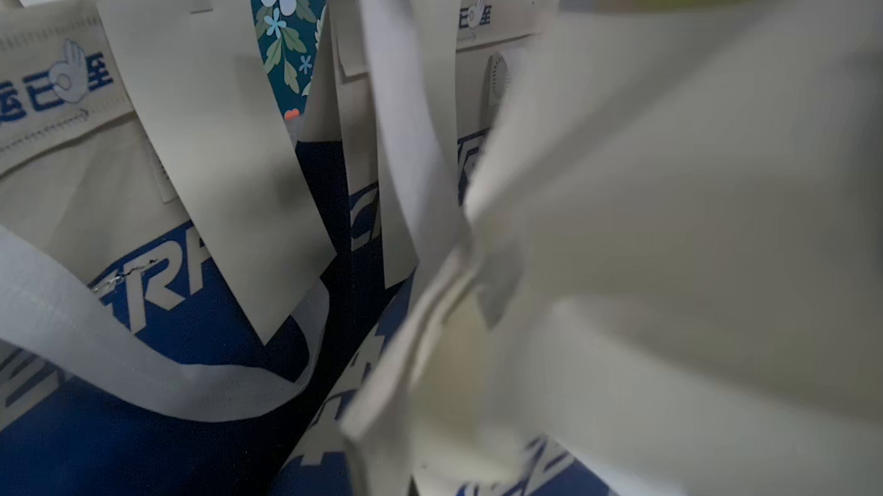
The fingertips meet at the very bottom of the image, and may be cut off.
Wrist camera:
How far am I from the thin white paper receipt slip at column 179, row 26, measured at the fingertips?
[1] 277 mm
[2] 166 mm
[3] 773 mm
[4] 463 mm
2

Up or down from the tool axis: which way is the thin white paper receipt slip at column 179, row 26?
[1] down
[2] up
2

